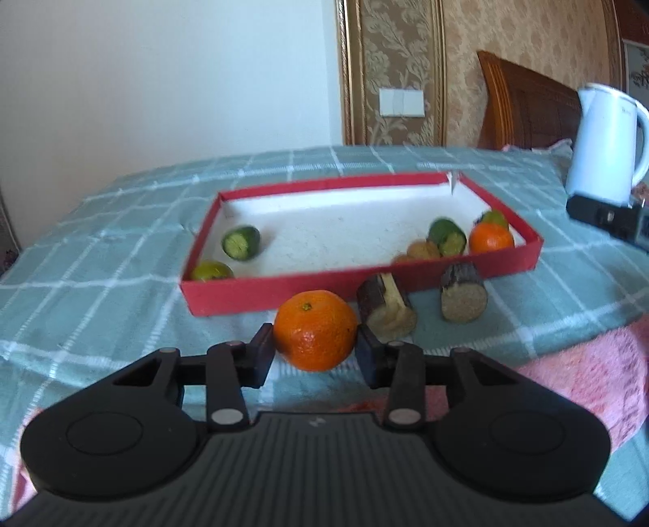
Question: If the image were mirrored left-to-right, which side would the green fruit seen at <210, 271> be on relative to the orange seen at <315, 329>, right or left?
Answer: right

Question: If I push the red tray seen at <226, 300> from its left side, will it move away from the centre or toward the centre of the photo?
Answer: toward the centre

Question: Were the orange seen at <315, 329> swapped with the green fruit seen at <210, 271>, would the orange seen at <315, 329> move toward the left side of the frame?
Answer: yes

